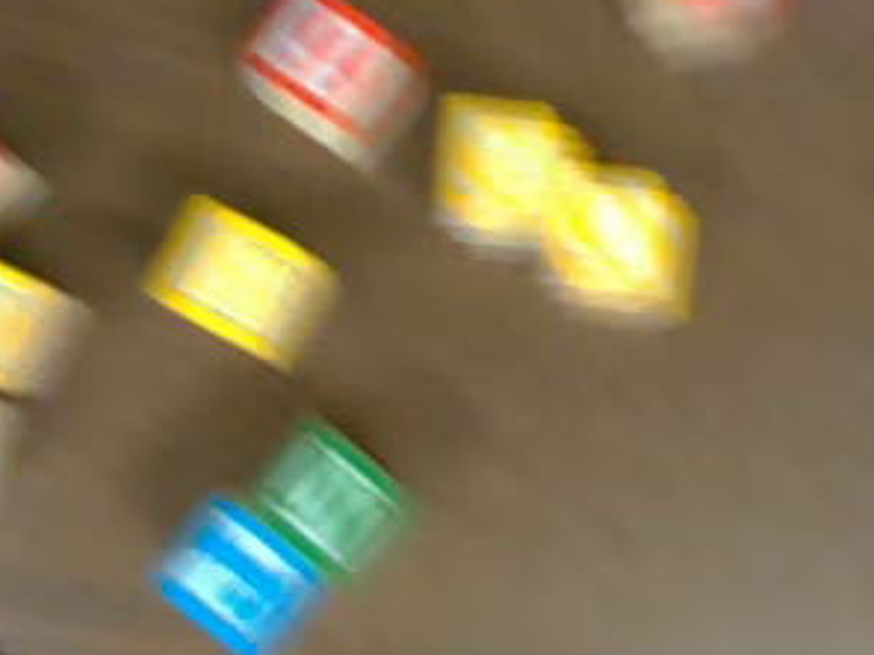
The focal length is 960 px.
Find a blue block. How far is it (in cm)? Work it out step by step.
Location: (240, 579)
Endpoints: (201, 627), (276, 536)
Apparent span = √((276 − 201)² + (627 − 536)²) = 118 px
Actual span ≈ 3.0 cm
Distance = focal length × actual span / apparent span = 960 × 3.0 / 118 = 24.4 cm
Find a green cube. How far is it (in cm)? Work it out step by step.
Location: (332, 497)
Endpoints: (295, 541), (368, 456)
Apparent span = √((368 − 295)² + (541 − 456)²) = 112 px
Actual span ≈ 2.9 cm
Distance = focal length × actual span / apparent span = 960 × 2.9 / 112 = 24.9 cm
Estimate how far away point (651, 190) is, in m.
0.263
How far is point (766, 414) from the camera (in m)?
0.293
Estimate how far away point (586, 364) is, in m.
0.290
